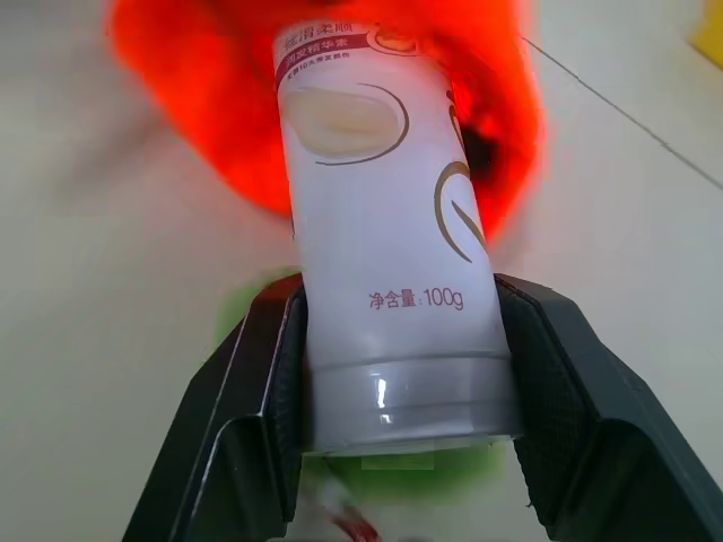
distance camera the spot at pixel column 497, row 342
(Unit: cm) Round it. Roughly 8 centimeters.
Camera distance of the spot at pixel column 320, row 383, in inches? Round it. Roughly 3 inches.
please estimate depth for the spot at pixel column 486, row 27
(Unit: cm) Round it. Roughly 11 centimeters.
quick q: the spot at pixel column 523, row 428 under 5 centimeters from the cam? No.
